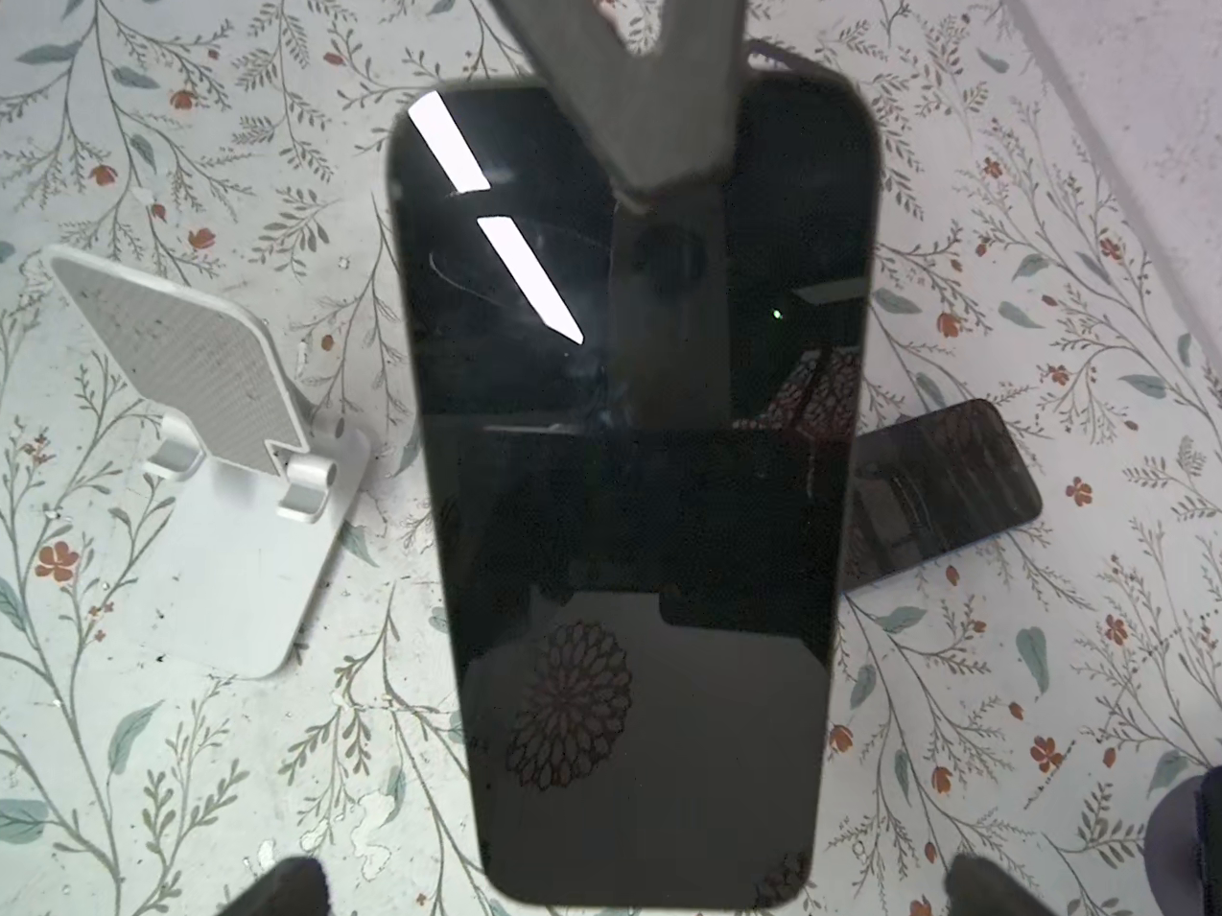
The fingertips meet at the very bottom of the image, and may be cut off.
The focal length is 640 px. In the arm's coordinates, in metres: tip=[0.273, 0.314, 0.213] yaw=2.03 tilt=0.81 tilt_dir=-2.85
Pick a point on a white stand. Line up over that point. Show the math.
White stand: pixel (226, 538)
Spot straight below the gripper: (600, 857)
Error right in the image ≈ -0.144 m
Error up in the image ≈ 0.103 m
Image right, in the arm's axes = (cos(yaw), sin(yaw)) = (cos(2.03), sin(2.03)) = (-0.443, 0.896)
Image up, in the arm's axes = (-sin(yaw), cos(yaw)) = (-0.896, -0.443)
Move = error right · image right + error up · image up = -0.144 · (-0.443, 0.896) + 0.103 · (-0.896, -0.443) = (-0.028, -0.175) m
Goal = tip + move = (0.273, 0.314) + (-0.028, -0.175) = (0.245, 0.139) m
Length of the move = √((-0.028)² + (-0.175)²) = 0.177 m
Lined up to begin with (within 0.02 m)? 0.177 ≥ 0.02, so no
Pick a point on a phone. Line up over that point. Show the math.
Phone: pixel (943, 486)
Spot straight below the gripper: (600, 857)
Error right in the image ≈ 0.199 m
Error up in the image ≈ 0.146 m
Image right, in the arm's axes = (cos(yaw), sin(yaw)) = (cos(2.03), sin(2.03)) = (-0.443, 0.896)
Image up, in the arm's axes = (-sin(yaw), cos(yaw)) = (-0.896, -0.443)
Move = error right · image right + error up · image up = 0.199 · (-0.443, 0.896) + 0.146 · (-0.896, -0.443) = (-0.219, 0.114) m
Goal = tip + move = (0.273, 0.314) + (-0.219, 0.114) = (0.054, 0.428) m
Length of the move = √((-0.219)² + 0.114²) = 0.247 m
Lined up to begin with (within 0.02 m)? 0.247 ≥ 0.02, so no
